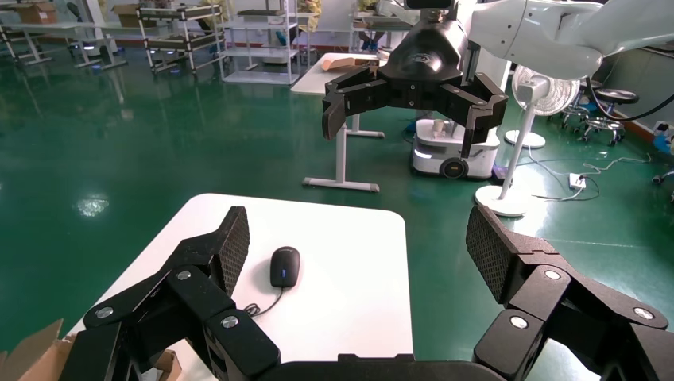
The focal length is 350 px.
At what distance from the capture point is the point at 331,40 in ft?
16.836

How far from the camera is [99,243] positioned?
2.096 m

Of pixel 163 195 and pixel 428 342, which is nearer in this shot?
pixel 428 342

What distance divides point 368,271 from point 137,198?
2313 millimetres

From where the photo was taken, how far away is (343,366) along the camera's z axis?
2.73 inches

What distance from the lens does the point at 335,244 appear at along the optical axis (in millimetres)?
829

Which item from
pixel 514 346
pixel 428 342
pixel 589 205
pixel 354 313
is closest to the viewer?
pixel 514 346

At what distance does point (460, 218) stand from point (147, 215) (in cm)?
216.1

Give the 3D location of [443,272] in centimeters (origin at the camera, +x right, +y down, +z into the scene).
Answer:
(60.4, 44.8, 198.4)

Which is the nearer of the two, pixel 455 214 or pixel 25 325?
pixel 25 325

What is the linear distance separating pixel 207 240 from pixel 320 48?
218.86 inches

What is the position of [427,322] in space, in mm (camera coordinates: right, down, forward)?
(439, 630, 1697)

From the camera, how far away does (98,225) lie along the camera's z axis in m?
2.236

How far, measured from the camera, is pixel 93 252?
6.646 ft

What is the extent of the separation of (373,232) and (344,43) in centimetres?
486.9

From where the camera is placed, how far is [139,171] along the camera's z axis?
9.245 feet

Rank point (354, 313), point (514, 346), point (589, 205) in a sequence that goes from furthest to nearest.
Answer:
1. point (589, 205)
2. point (354, 313)
3. point (514, 346)

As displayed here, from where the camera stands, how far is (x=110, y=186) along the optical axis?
2613 millimetres

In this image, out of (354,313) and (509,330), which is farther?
(354,313)

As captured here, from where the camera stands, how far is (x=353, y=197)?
8.561 feet

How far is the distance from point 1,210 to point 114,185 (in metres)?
0.665

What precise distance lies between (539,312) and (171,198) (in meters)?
2.736

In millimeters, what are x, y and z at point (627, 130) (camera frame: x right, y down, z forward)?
(2888, -642, 3416)
